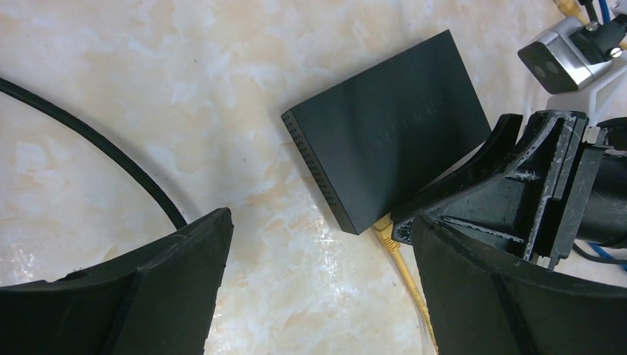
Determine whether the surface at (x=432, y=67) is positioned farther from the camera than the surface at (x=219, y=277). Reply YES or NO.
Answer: YES
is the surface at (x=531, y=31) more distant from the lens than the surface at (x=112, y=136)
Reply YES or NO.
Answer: YES
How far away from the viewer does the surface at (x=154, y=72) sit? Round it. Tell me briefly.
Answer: Roughly 8 in from the viewpoint.
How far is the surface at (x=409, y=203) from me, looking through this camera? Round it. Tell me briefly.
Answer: Somewhere near 9 in.
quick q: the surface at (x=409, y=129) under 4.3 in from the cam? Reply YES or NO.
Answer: NO
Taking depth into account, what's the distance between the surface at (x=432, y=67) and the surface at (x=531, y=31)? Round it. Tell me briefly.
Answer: The distance is about 7 in.
